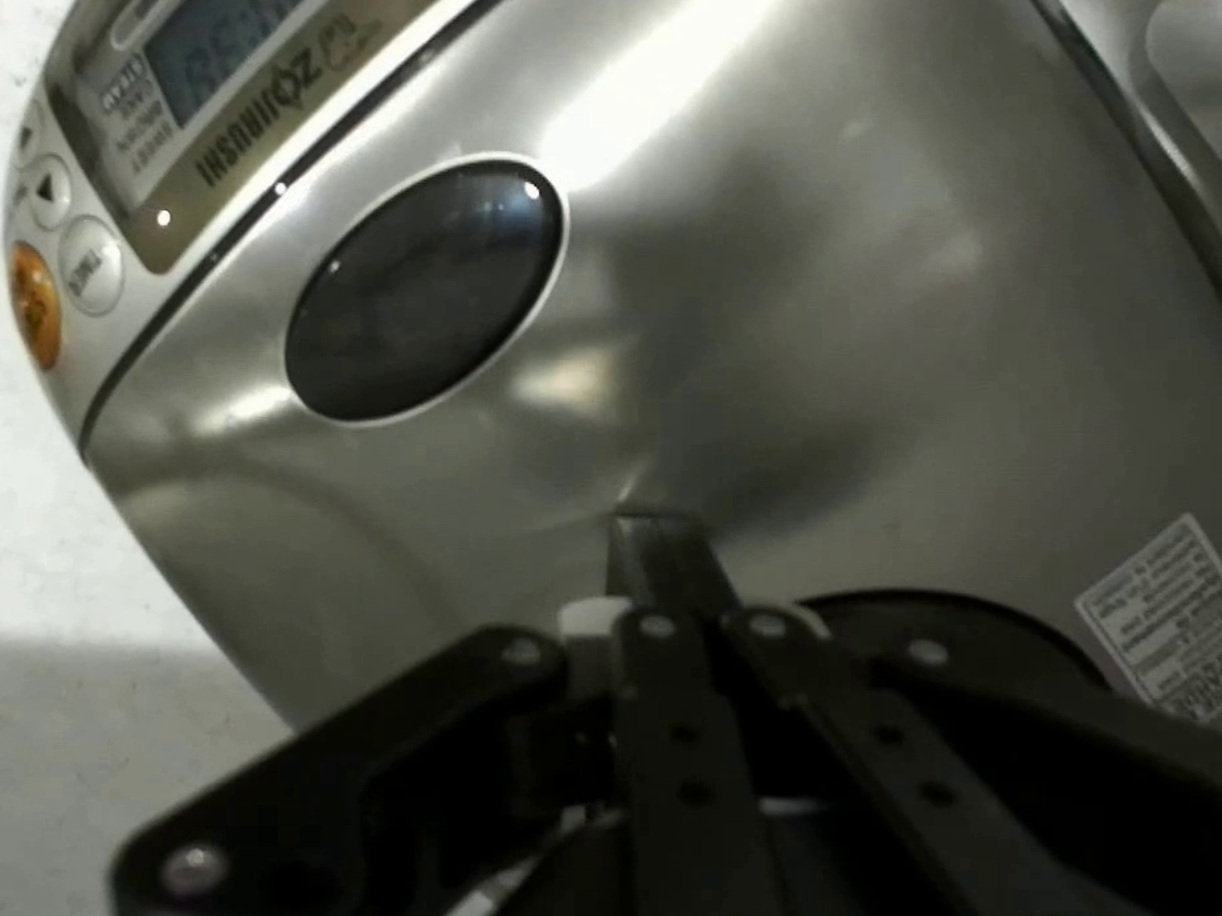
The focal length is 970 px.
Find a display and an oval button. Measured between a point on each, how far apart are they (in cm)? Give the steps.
Display: at (217, 60), depth ≈ 18.0 cm
Oval button: at (423, 291), depth ≈ 16.6 cm
Difference across the image ≈ 6.0 cm
Depth difference = 18.0 − 16.6 = 1.4 cm
Straight-line distance = √(difference across the image² + depth difference²) = √(6.0² + 1.4²) = 6.2 cm
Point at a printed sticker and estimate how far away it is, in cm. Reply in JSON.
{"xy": [1177, 614], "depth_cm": 18.1}
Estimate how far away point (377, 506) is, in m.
0.18
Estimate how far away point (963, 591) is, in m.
0.17
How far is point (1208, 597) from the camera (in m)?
0.18
